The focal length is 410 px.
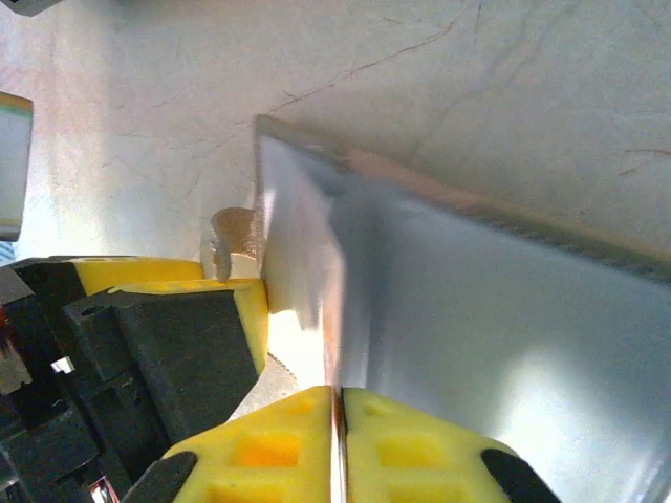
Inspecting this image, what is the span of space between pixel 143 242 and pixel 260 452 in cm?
21.9

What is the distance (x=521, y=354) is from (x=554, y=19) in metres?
0.08

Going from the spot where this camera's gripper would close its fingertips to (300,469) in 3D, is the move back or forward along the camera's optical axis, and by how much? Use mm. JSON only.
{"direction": "back", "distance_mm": 33}

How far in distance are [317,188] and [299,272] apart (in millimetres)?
34

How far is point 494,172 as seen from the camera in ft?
0.35

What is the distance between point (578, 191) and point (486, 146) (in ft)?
0.08

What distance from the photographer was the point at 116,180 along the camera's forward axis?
10.55 inches

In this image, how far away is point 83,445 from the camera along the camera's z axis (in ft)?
0.38

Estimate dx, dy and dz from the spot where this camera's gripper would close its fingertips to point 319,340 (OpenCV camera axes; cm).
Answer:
(-0.6, -0.2, 6.6)

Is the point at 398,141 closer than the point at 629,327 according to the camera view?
No

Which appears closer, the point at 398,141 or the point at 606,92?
the point at 606,92

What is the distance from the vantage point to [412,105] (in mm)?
119

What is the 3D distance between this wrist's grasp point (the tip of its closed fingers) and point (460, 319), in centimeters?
4.5

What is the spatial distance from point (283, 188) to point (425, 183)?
6.0cm

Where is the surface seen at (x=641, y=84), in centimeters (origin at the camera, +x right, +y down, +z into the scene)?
(6.4, -3.5, 8.4)

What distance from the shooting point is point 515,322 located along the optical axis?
105mm

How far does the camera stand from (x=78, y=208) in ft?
1.08

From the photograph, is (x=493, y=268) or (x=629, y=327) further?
(x=493, y=268)

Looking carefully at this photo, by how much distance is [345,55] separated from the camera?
0.13 metres

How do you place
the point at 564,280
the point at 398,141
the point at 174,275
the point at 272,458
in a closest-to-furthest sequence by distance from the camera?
the point at 272,458 < the point at 564,280 < the point at 398,141 < the point at 174,275

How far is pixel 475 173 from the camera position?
110 mm

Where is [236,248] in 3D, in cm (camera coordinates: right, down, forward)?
(-4.1, -0.2, 17.9)

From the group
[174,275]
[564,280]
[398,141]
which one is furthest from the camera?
[174,275]

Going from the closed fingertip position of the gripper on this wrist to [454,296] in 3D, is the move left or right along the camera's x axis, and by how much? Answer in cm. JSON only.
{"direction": "right", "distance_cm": 3.4}

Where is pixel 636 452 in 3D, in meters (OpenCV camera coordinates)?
(0.069, 0.045, 0.092)

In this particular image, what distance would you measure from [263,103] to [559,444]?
5.80 inches

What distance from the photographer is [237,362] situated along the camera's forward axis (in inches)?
5.67
